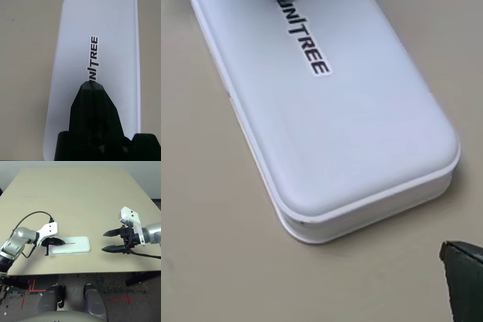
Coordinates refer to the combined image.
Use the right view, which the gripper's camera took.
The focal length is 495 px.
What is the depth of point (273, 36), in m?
0.247
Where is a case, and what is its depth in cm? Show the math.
Position in the image: (333, 95)
Endpoints: (231, 100), (395, 33)
Span in the image = sqrt((395 - 231)^2 + (100 - 33)^2) = 177 px
Actual span ≈ 8.8 cm
Distance from the camera = focal length * actual span / span in the image = 495 * 8.8 / 177 = 24.6 cm
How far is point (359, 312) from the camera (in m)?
0.220
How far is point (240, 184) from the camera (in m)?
0.252
